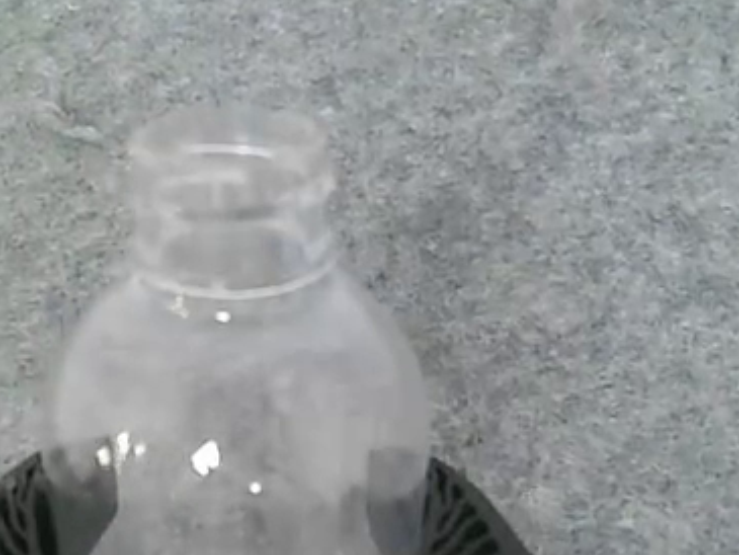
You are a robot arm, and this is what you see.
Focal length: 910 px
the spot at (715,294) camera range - 25 cm
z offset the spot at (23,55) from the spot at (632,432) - 7 cm
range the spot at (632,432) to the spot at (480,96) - 11 cm
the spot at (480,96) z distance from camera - 29 cm
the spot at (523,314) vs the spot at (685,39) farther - the spot at (685,39)
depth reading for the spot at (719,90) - 29 cm
